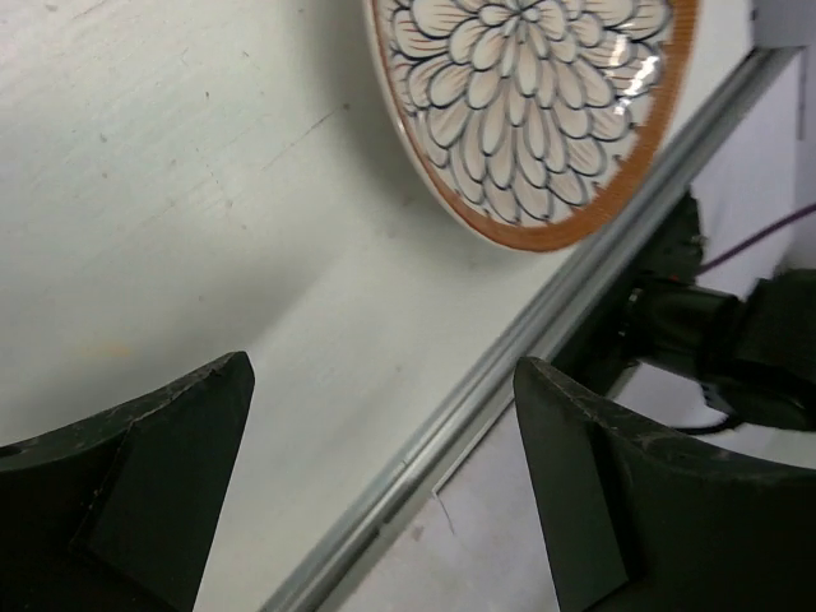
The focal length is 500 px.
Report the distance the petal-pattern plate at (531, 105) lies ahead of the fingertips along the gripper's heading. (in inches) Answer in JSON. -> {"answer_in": 6}
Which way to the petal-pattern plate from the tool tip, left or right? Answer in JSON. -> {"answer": "right"}
